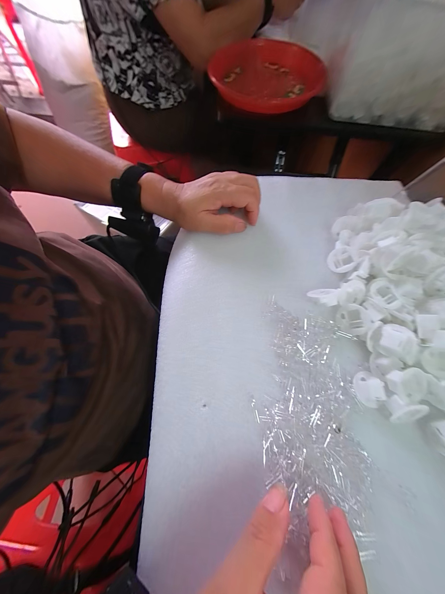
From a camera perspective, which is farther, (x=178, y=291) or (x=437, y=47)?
(x=437, y=47)

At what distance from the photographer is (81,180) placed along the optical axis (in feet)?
0.815

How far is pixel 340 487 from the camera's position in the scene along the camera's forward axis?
0.546 feet

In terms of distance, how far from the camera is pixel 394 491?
171 mm

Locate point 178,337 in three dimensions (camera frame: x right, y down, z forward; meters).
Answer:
(-0.047, 0.043, 0.210)

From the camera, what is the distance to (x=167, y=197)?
25.3 cm

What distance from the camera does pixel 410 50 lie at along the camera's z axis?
11.51 inches

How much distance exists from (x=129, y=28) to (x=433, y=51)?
0.650 meters

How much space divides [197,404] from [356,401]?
0.511 feet

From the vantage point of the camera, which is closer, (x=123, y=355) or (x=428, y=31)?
(x=123, y=355)

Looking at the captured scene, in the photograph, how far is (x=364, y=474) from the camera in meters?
0.172

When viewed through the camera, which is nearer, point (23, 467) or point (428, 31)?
point (23, 467)

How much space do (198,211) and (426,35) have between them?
1.365ft

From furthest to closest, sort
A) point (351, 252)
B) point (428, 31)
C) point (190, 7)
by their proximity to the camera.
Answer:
point (190, 7) > point (428, 31) > point (351, 252)

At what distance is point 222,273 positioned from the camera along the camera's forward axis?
0.799 ft

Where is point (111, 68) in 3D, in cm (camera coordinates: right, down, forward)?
(-31.7, -65.2, 56.0)

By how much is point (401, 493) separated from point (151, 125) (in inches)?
37.49

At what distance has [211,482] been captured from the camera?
165 millimetres

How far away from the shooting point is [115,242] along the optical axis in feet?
1.291

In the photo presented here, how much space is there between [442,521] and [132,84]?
3.307 feet

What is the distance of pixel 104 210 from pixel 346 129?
0.694 m

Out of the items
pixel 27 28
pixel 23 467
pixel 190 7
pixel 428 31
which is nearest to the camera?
pixel 23 467

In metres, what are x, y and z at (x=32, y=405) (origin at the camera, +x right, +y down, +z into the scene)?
(-0.156, 0.089, 0.161)
